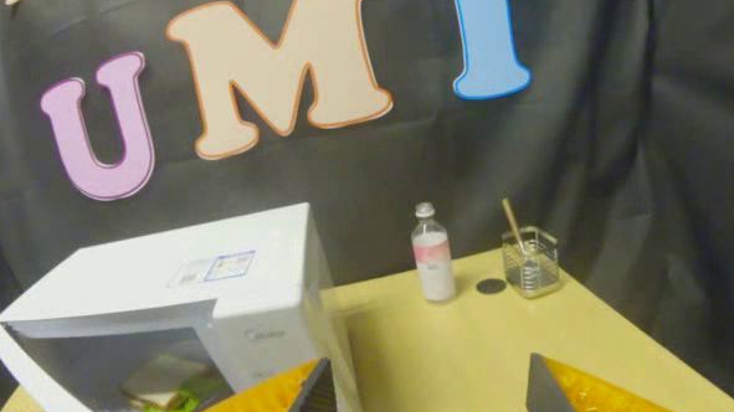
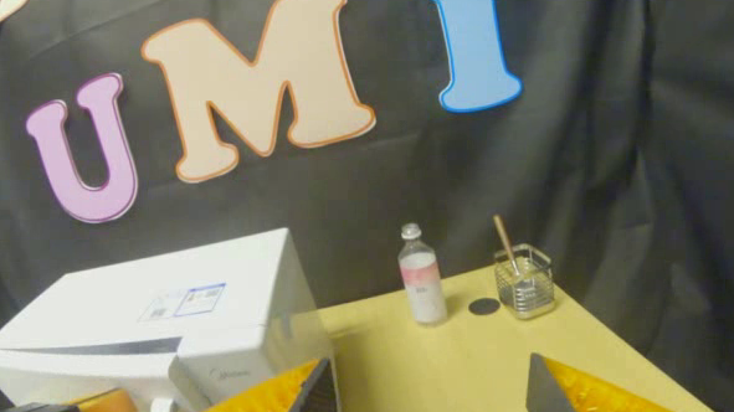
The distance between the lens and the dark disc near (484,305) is 66 centimeters.
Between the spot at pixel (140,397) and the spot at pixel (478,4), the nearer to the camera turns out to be the spot at pixel (140,397).
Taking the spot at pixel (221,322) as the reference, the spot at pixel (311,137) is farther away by 35 centimeters.
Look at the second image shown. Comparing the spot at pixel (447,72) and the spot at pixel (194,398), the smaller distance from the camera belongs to the spot at pixel (194,398).
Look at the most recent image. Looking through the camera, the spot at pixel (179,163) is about 67 centimeters away.
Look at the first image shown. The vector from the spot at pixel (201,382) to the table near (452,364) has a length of 35 centimeters.
